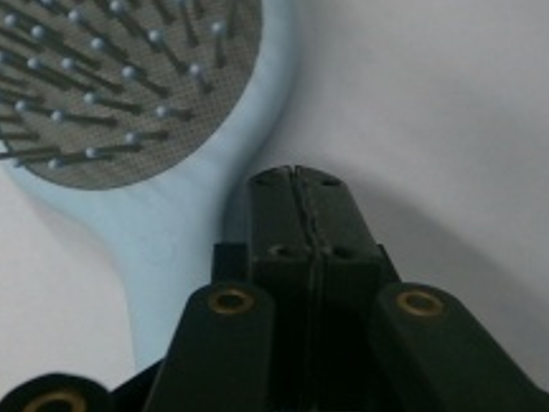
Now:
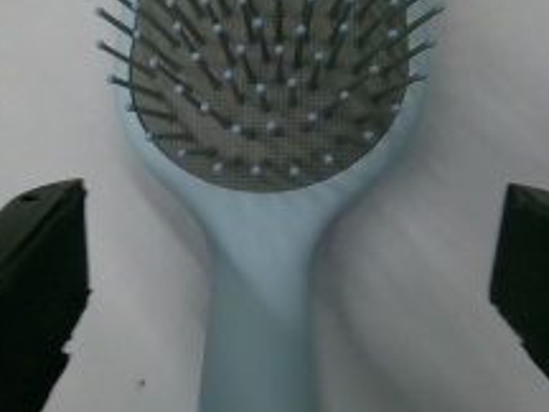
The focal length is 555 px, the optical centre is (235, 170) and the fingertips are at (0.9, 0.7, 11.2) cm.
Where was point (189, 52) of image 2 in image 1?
[24, 61]
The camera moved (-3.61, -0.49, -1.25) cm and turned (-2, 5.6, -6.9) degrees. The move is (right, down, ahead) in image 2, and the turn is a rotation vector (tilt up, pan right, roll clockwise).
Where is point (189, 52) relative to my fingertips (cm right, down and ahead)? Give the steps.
In image 1: (24, 61)
Lens distortion: small
With the camera's turn undone = (24, 61) rotated by (2, -5.6, 6.9) degrees = (-26, 6)
Shift in x = -26 − 189 = -215 px
Pixels from centre = -26 − 235 = -261 px
Depth = (focal length × move right − pixels from centre × move ahead) ÷ shift = (555 × (-3.61) − (-261) × (-1.25)) ÷ (-215) = (-2003.55 − 326.25) ÷ (-215) = -2329.8 ÷ (-215) = 10.8 cm
Right of the camera = (x − centre x) × depth ÷ focal length = (189 − 235) × 10.8 ÷ 555 = -0.9 cm
Down from the camera = (y − centre y) × depth ÷ focal length = (52 − 170) × 10.8 ÷ 555 = -2.3 cm
From the fingertips = (right, down, depth) − fingertips = (-0.9, -2.3, 10.8) − (0.9, 0.7, 11.2) = (-1.8, -3.0, -0.4) cm
Would closing now pinch that exact spot? no
